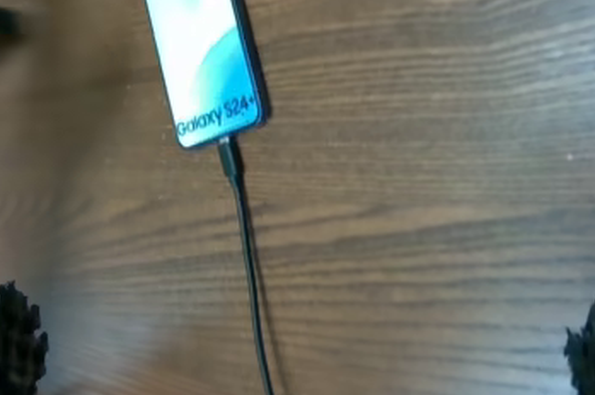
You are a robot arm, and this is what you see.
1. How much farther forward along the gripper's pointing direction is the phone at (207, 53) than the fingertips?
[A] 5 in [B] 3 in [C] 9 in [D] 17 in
C
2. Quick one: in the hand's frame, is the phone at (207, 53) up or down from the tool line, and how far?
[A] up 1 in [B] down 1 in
B
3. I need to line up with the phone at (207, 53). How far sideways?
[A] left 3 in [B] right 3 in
A
